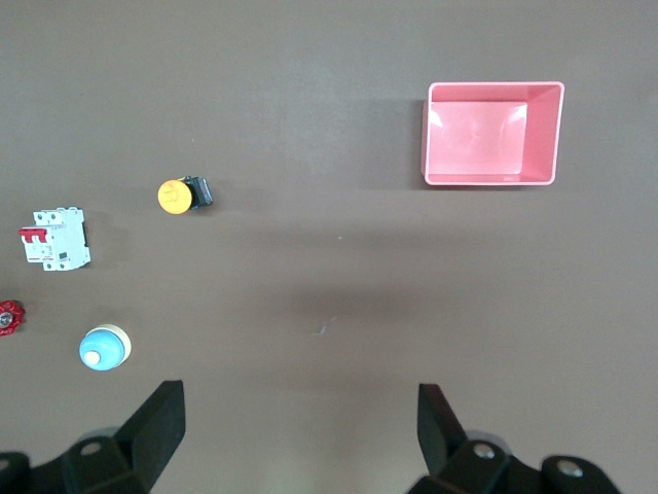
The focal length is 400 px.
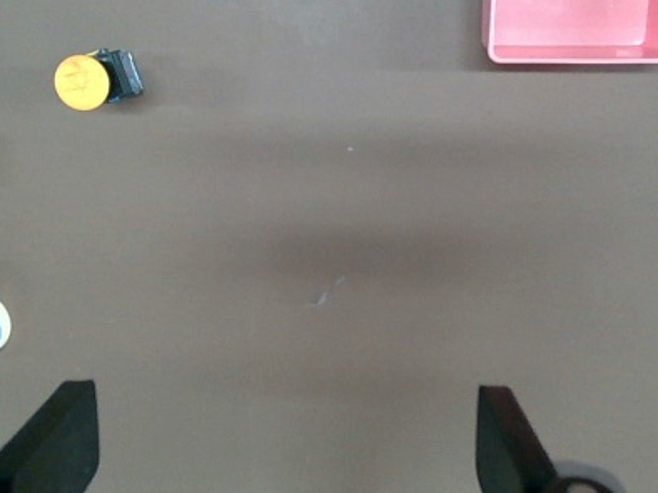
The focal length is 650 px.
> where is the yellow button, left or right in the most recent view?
Left.
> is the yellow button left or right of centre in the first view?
Left.
